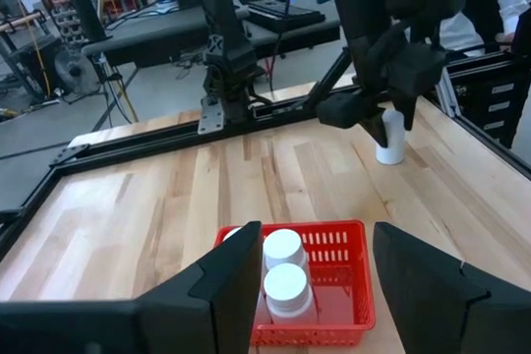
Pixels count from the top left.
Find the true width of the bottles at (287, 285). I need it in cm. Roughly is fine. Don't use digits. four centimetres
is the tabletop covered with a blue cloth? no, the wooden tabletop is bare.
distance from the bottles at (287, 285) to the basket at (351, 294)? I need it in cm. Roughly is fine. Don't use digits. eleven centimetres
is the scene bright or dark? bright and evenly lit
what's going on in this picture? a robot gripper is over a wooden table with a red basket holding white cylindrical items, while another robot arm in the back is at a similar white item.
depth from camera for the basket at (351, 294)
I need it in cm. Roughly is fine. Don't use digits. thirty-six centimetres
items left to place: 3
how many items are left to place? 3 items
